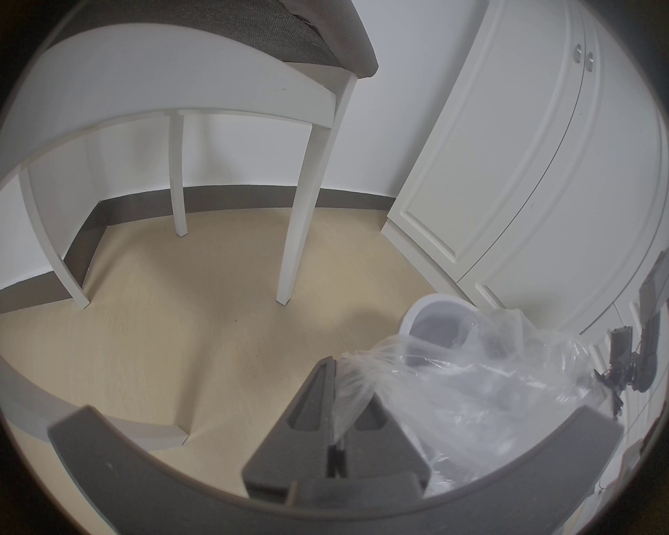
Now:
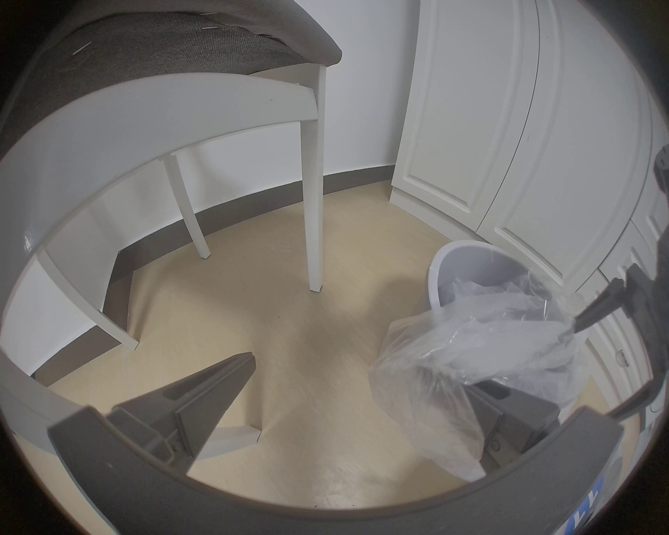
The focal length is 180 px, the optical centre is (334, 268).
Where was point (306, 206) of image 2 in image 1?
[293, 213]
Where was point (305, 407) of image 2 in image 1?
[240, 423]
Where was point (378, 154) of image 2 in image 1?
[382, 183]
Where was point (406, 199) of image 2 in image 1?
[398, 234]
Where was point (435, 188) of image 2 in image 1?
[428, 231]
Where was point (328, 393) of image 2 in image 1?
[267, 414]
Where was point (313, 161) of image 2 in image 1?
[314, 170]
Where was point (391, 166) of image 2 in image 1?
[392, 198]
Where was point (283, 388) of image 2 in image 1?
[221, 397]
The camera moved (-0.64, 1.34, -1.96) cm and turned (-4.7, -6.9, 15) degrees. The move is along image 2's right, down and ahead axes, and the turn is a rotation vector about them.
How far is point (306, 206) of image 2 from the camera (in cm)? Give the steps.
In image 1: (293, 213)
Lens distortion: small
Corrected for the turn = (293, 213) rotated by (4.7, 6.9, -15) degrees = (300, 208)
Disparity in x = 300 − 306 = -6 px, too small to triangulate
Depth by eye ≈ 27.5 cm
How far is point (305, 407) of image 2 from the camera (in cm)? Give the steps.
In image 1: (240, 423)
Lens distortion: too large to triangulate
Depth by eye ≈ 26.3 cm
